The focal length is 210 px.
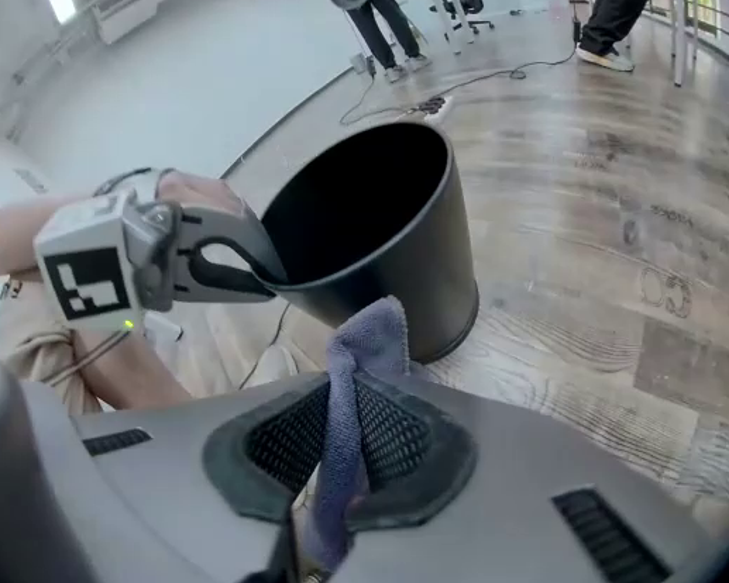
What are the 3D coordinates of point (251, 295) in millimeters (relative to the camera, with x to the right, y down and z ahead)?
(-108, 5, 190)

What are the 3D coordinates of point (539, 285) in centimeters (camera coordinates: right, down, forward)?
(26.5, -0.3, 27.9)

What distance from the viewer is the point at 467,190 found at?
16.53 inches

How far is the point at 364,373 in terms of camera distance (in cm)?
10.8

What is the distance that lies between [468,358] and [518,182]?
0.372 meters

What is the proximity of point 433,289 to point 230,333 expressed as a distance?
637mm

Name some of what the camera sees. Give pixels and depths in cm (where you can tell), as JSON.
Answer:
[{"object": "black trash bin", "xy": [382, 240]}, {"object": "blue cloth", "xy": [343, 425], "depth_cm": 10.4}]

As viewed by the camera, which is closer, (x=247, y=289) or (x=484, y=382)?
(x=247, y=289)

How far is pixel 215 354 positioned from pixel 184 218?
622mm

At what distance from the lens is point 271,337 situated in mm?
492

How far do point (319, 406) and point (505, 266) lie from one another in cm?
34.7

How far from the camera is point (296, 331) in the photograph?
466mm

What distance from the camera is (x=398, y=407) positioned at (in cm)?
7.6

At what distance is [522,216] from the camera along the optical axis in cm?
33.4

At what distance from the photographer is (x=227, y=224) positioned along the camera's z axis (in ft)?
0.461

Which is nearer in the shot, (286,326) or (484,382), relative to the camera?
(484,382)

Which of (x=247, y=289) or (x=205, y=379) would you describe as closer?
(x=247, y=289)

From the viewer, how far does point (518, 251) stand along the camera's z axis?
31.6 cm
